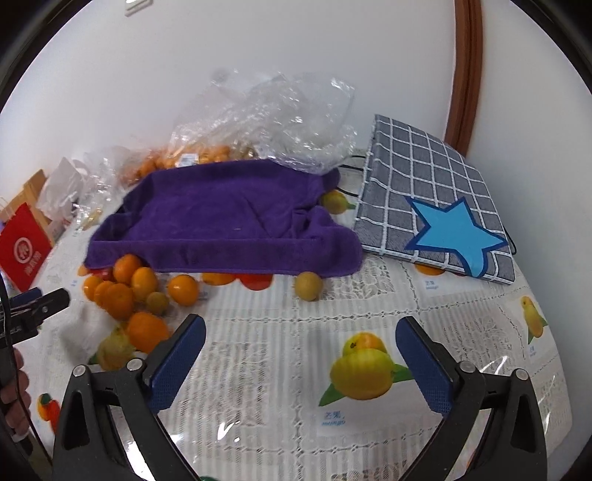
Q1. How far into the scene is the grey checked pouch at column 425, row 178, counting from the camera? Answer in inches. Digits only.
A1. 12.7

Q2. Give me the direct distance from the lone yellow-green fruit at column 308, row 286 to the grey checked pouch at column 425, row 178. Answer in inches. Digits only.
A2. 10.9

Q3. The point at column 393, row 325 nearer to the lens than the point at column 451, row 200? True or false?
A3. True.

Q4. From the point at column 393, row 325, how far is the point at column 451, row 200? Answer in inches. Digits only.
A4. 9.3

